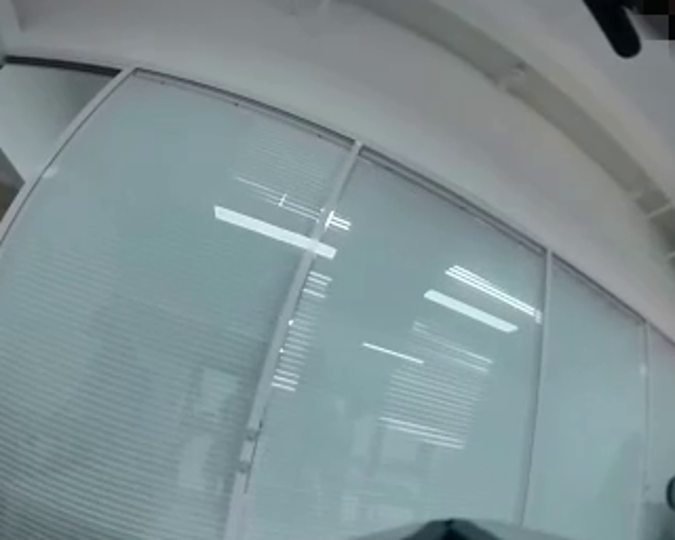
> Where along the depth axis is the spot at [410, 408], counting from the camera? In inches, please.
41.0 in
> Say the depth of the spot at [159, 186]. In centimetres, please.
120.2 cm
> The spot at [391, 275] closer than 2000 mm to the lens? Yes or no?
Yes
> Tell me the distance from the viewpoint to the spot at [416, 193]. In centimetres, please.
147.0 cm
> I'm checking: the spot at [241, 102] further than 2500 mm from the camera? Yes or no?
No
